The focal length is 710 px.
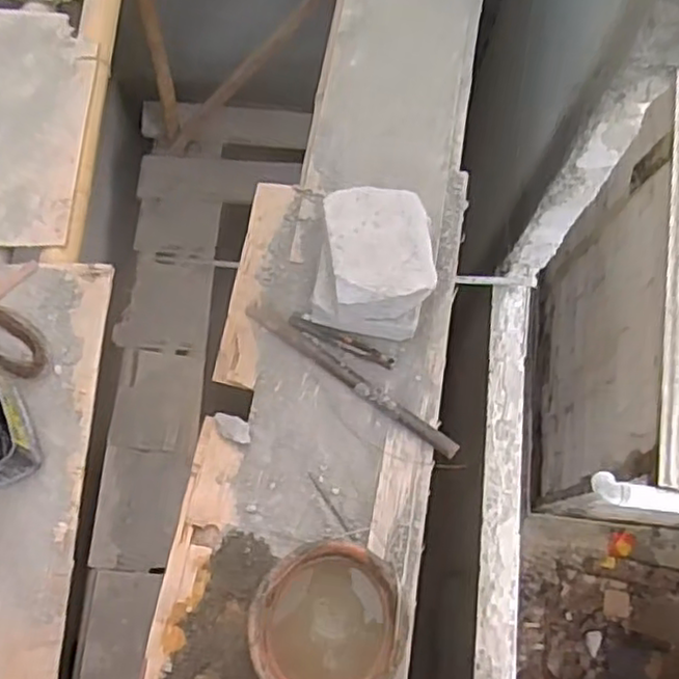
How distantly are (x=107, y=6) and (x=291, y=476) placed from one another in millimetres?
1105

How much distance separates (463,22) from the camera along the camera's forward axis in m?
1.576

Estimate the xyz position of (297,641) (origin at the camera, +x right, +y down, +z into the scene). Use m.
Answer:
(-0.063, 0.451, 1.064)

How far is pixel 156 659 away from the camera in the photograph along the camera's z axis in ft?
3.809

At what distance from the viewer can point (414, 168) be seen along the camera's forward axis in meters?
1.476

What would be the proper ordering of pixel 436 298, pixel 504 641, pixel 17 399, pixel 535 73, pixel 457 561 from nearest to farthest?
1. pixel 17 399
2. pixel 436 298
3. pixel 504 641
4. pixel 535 73
5. pixel 457 561

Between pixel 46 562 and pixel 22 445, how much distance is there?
0.201 metres

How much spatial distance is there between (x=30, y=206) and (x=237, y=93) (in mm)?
1407

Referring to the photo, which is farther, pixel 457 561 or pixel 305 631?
pixel 457 561

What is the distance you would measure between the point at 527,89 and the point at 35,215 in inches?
66.79

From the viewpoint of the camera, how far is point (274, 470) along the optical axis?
127.9cm

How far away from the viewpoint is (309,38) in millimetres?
2483

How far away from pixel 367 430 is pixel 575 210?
1057mm

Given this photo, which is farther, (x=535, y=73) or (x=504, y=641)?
(x=535, y=73)

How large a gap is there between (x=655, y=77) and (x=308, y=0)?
1.355m

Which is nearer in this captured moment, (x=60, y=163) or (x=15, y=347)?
(x=15, y=347)

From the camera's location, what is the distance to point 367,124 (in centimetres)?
149.8

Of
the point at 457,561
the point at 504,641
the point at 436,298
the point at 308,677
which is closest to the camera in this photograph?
the point at 308,677

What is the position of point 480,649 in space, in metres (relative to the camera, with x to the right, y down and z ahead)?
(0.431, 0.948, 2.175)

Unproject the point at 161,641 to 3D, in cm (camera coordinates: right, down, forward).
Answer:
(-29.2, 49.5, 116.7)

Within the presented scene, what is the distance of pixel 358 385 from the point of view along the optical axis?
1312 mm

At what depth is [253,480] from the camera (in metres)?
1.269

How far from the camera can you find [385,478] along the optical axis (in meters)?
1.276
